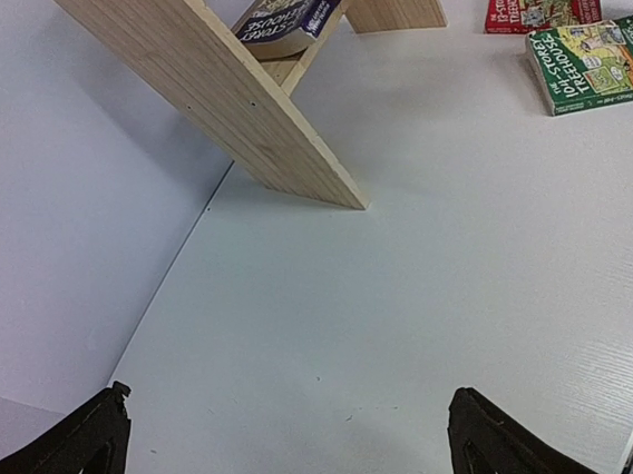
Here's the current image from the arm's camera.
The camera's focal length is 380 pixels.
- I need the actual distance from the spot at x=421, y=62 to the spot at x=388, y=77, not the on-screen one.
1. 3.6 centimeters 2. 6.2 centimeters
- 2
- Which is nearer to us in this shot, the spot at x=421, y=62 or the spot at x=541, y=287?
1. the spot at x=421, y=62 2. the spot at x=541, y=287
- 2
- What distance is the spot at x=522, y=97 from the camera at?
1. 23.1 centimeters 2. 44.3 centimeters
- 2
- So how far away from us is the spot at x=88, y=445 in this picture?
1. 6.9 centimeters 2. 0.7 centimeters 3. 3.1 centimeters 4. 1.4 centimeters
- 1
- Tell me the distance from the viewpoint to the spot at x=119, y=62.
1. 50.8 centimeters 2. 26.1 centimeters
- 1
- I'd like the distance from the camera to the spot at x=388, y=77.
1. 34.2 centimeters 2. 58.9 centimeters
- 2
- How much distance separates the camera from the spot at x=23, y=410?
1. 47.9 centimeters 2. 97.2 centimeters
- 1
